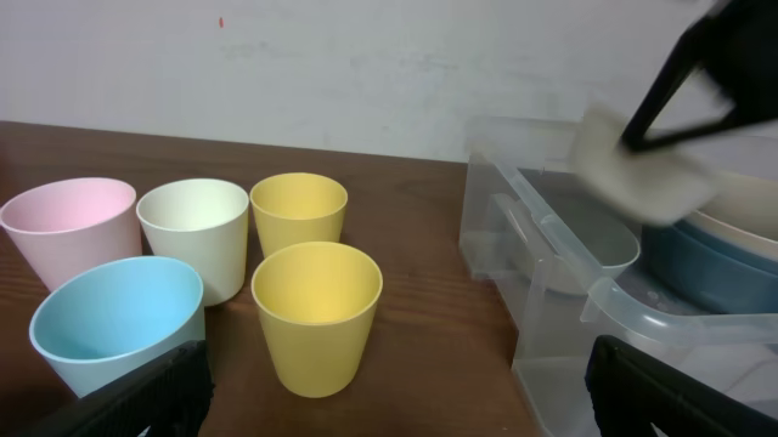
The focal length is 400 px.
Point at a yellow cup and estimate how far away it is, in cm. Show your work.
Position in the image: (317, 281)
Edges: (304, 243), (346, 384)
Apparent span = √((346 - 304)² + (384 - 243)²) = 147 px
Real span ≈ 9.8 cm
Distance from the camera = focal length × real span / apparent span = 400 × 9.8 / 147 = 26.7 cm
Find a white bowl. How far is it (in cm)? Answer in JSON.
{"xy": [751, 205], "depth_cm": 40.2}
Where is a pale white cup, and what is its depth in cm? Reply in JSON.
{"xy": [192, 210], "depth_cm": 32.5}
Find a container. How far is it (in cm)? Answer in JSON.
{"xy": [720, 347], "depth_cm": 16.7}
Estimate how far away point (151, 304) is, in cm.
24.4
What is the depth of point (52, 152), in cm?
50.7
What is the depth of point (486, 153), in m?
0.306
